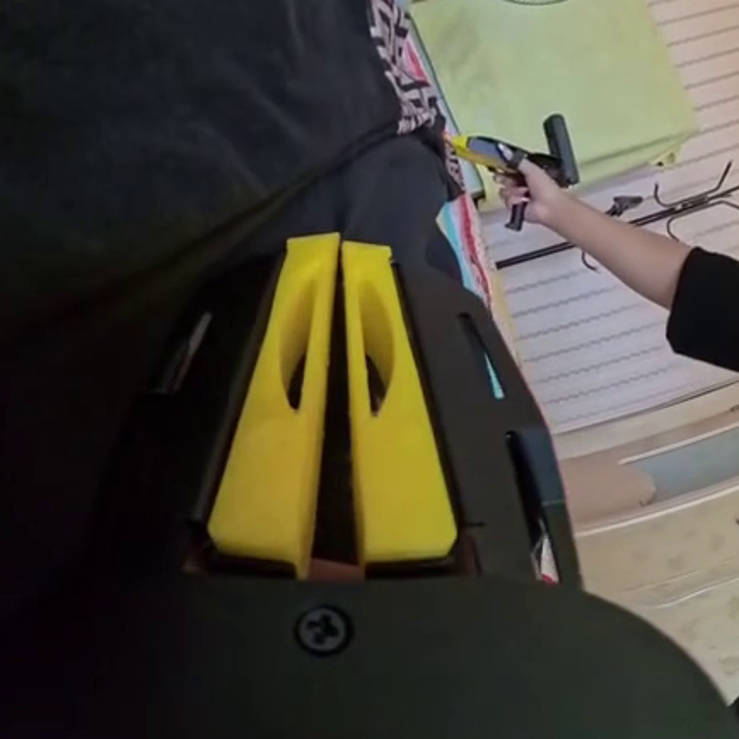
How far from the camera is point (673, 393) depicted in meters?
2.479

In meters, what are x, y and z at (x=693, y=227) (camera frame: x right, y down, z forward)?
(1.709, -0.646, 2.121)

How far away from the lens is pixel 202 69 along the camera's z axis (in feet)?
0.305

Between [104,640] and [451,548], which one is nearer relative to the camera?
[104,640]

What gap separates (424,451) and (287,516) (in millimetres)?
24

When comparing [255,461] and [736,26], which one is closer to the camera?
[255,461]

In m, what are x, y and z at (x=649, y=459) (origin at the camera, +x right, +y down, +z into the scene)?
(1.509, 0.551, 2.408)

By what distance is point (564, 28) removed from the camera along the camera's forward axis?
1.685 m

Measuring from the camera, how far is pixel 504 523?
71 mm

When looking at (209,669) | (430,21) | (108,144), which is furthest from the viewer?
(430,21)

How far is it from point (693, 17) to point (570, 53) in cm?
105.5

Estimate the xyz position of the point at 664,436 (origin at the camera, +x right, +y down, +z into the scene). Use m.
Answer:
(1.683, 0.452, 2.518)

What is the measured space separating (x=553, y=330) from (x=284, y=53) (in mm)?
2514

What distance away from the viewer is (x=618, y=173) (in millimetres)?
1930

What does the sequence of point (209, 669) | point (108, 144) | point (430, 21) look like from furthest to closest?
point (430, 21) → point (108, 144) → point (209, 669)

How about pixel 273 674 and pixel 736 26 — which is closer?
pixel 273 674

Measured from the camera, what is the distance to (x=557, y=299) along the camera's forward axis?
2.381 meters

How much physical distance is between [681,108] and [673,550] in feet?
6.160

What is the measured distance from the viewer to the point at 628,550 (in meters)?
1.660

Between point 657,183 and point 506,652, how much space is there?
2623 mm

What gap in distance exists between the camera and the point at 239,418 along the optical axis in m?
0.081

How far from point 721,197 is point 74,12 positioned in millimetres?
2802

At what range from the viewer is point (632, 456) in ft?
8.154
